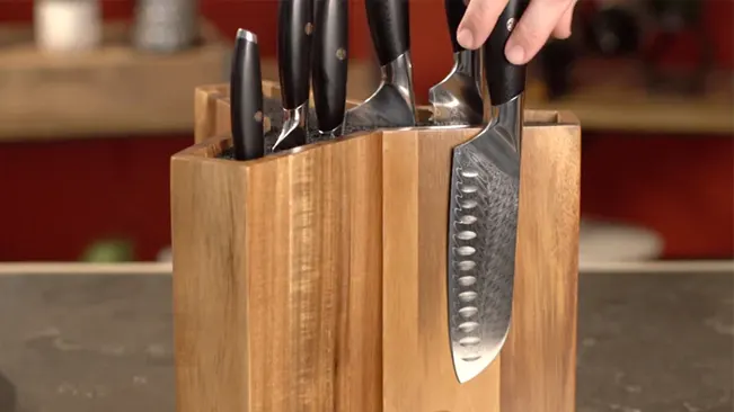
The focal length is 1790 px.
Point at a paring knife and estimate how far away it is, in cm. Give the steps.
Pixel: (246, 98)
Edge pixels: (244, 29), (248, 159)
Span in pixels = √((248 - 244)² + (159 - 29)²) = 130 px
True span ≈ 9.5 cm
Distance from the camera = focal length · true span / span in pixels = 1790 · 9.5 / 130 = 130.8 cm
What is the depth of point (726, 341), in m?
1.83
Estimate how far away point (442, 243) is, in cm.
144.0
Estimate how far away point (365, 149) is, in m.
1.39
